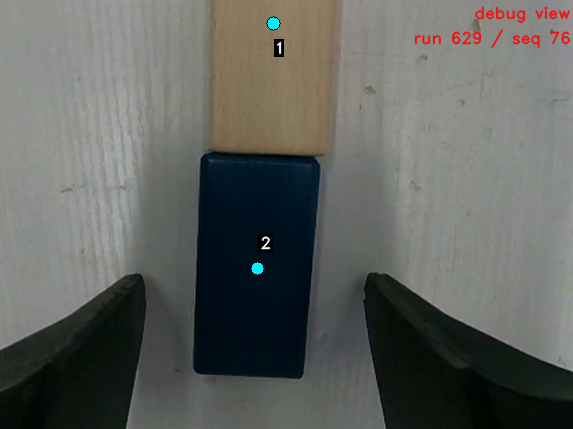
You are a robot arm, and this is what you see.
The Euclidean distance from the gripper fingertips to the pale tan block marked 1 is seven centimetres.
